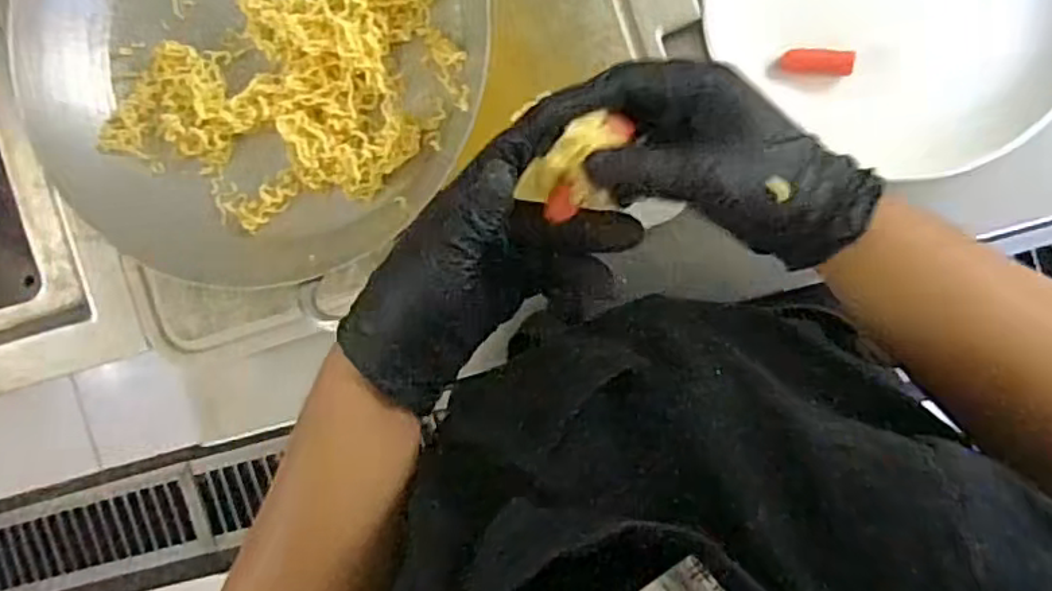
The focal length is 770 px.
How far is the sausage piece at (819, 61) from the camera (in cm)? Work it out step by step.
Edges: (775, 61), (854, 64)
Real size: about 5.2 cm
Size in the image = sqrt((854 - 775)^2 + (64 - 61)^2) = 79 px
Distance from the camera = focal length * real size / size in the image = 770 * 5.2 / 79 = 50.7 cm
